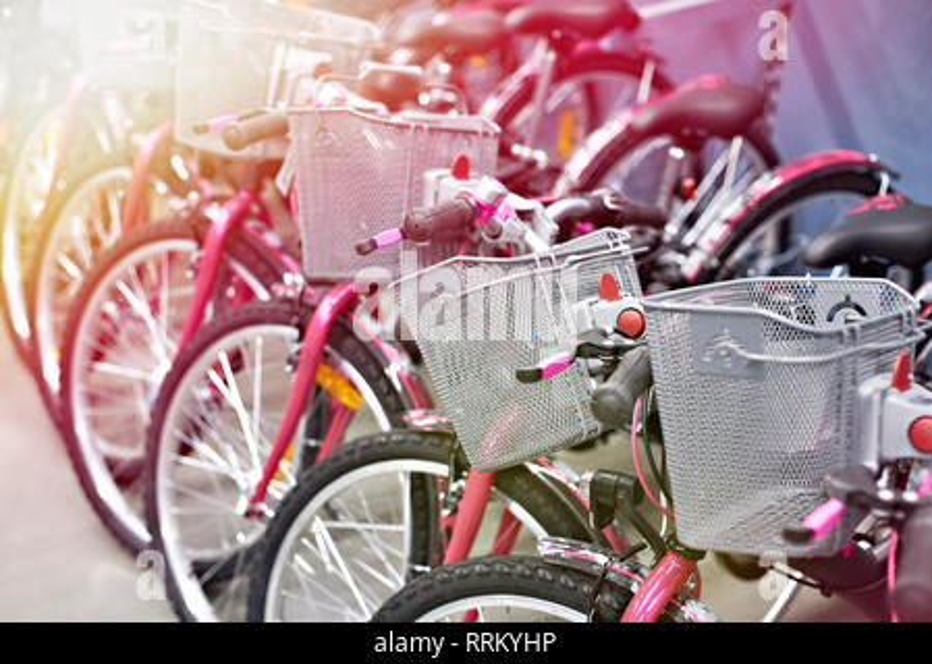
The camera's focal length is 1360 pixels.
Is it the white wire basket @ (766, 399) or the bicycle wheel @ (380, 528) that's closer to the camera?
Answer:
the white wire basket
What depth does the camera see the handlebar grip @ (605, 212) at? (in m)
Answer:
1.6 meters
